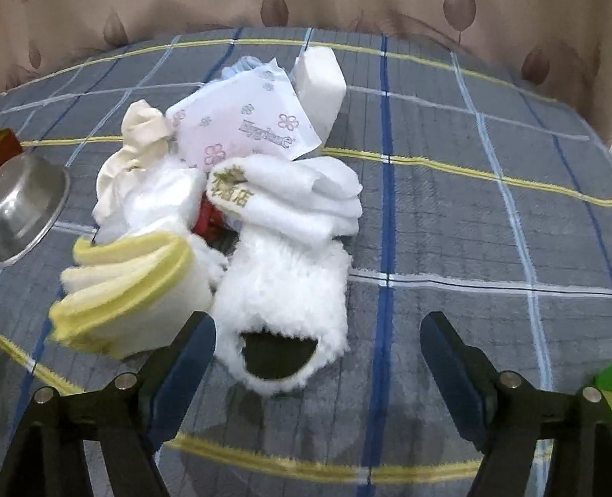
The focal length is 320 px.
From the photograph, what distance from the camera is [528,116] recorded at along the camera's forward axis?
0.29m

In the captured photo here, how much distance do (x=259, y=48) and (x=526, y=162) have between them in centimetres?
35.0

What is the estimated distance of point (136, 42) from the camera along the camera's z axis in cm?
39.5

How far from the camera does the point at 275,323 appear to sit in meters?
0.13

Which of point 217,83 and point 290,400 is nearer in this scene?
point 290,400

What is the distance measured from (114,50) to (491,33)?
0.62 m

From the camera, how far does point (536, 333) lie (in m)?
0.15

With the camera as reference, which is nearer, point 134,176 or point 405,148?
point 134,176

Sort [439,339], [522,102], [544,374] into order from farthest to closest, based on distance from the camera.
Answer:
[522,102] > [544,374] > [439,339]

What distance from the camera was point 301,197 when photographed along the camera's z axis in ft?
0.41

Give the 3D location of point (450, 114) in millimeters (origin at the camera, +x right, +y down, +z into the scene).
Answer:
(148, -136, 280)

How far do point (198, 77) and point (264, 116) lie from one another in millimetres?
217

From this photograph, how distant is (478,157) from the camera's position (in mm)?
244

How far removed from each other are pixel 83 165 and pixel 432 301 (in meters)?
0.32

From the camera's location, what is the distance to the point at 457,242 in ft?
0.63

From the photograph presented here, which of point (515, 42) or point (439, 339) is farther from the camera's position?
point (515, 42)

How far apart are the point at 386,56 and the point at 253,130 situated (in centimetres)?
27.9

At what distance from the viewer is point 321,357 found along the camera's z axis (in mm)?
125

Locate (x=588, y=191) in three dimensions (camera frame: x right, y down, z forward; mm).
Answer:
(284, -52, 220)

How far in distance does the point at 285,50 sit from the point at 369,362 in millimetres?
377

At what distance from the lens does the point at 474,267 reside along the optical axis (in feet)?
0.59

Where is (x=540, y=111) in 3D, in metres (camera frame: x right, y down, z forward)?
(0.309, -0.177, 0.303)

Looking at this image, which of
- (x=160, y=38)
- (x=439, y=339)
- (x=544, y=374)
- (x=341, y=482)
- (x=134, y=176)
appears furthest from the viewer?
(x=160, y=38)
